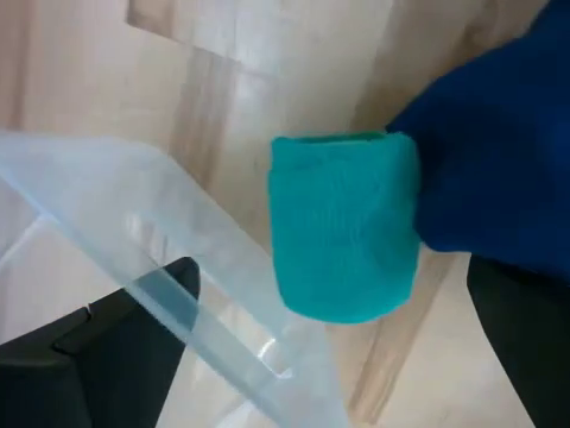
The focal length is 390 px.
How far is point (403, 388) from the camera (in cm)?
17.2
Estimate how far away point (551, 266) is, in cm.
8.3
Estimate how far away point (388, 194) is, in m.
0.102
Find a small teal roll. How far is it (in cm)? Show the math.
Location: (344, 226)
Edge pixels: (269, 229), (413, 227)
Apparent size = sqrt((413 - 269)^2 + (229 - 227)^2) = 144 px
Actual size: about 4.1 cm
Distance = focal length * actual size / apparent size = 390 * 4.1 / 144 = 11.1 cm
